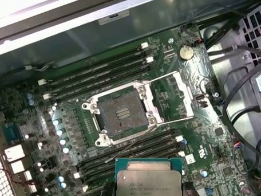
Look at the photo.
Prompt: distance between the motherboard at column 187, row 70 and the socket at column 120, row 112 (centimeters)? Digits only.
Response: 11.4

Prompt: Camera-to-motherboard at column 187, row 70 range (centimeters)? Digits only.
Response: 32.5

Prompt: Depth to the point at column 142, row 144, please. In centimeters, please. Digits only.
Response: 32.0

Prompt: how far apart the point at column 142, row 144 and the point at column 55, row 15
In centimeters, please. Digits only.
Response: 20.8

Prompt: Let me know the depth of the socket at column 120, row 112. In centimeters, please. Digits only.
Response: 32.1

